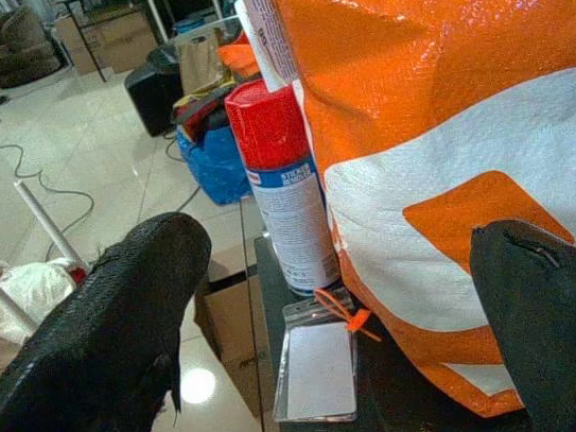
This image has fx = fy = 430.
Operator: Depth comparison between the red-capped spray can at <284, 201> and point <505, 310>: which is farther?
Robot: red-capped spray can at <284, 201>
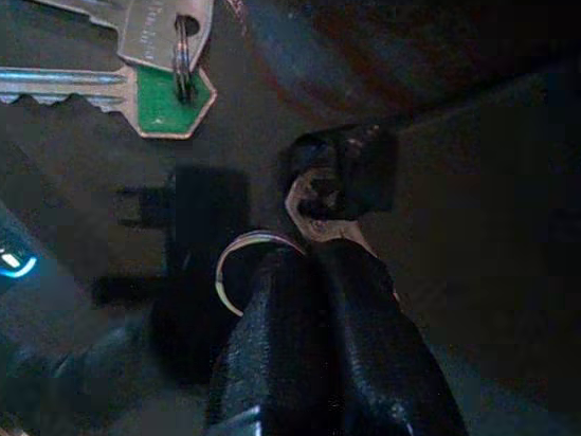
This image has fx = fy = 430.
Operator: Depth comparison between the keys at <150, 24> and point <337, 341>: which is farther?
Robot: keys at <150, 24>
